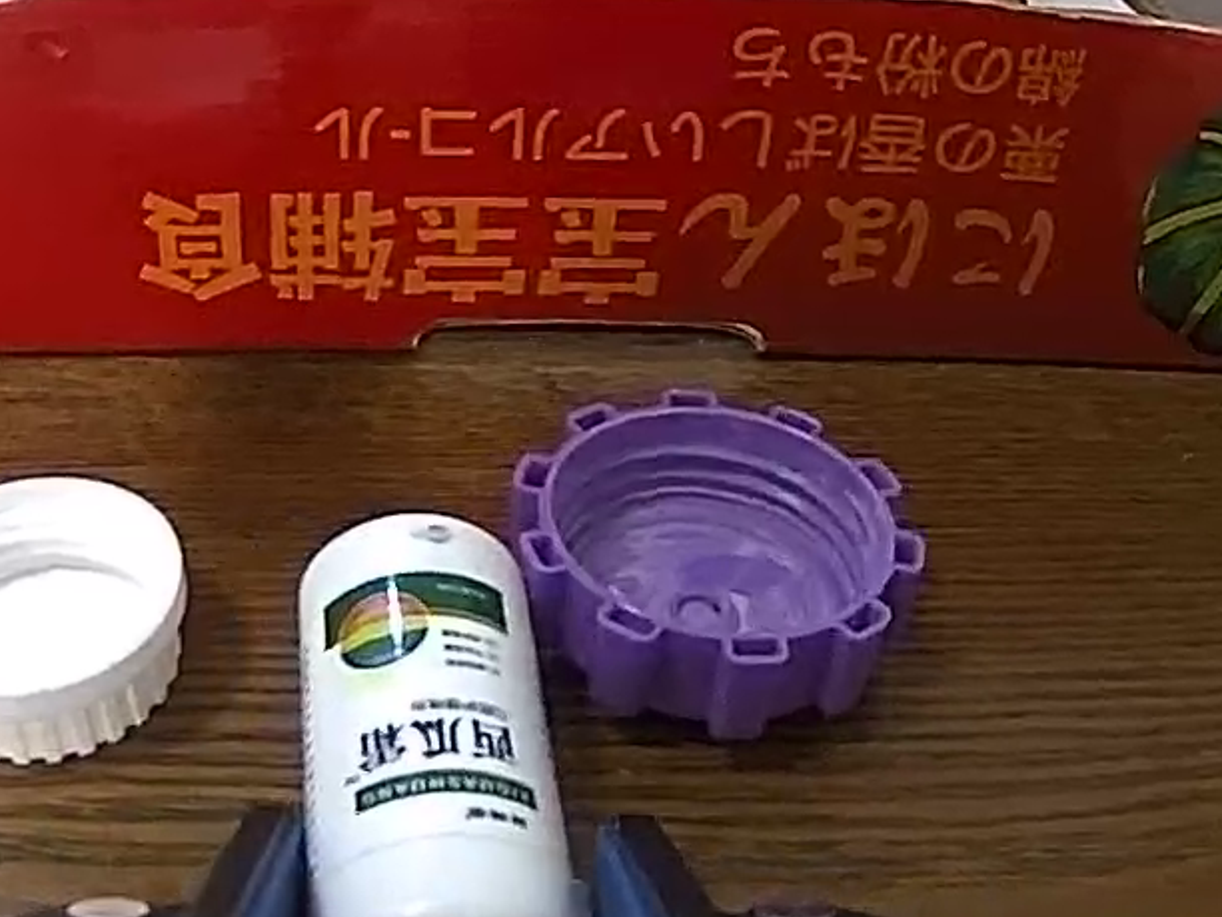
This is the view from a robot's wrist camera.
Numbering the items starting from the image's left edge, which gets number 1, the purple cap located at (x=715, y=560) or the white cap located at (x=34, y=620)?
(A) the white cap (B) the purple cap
A
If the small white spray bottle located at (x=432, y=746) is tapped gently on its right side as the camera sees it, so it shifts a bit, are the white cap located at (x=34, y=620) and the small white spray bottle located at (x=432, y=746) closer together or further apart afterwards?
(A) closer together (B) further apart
A
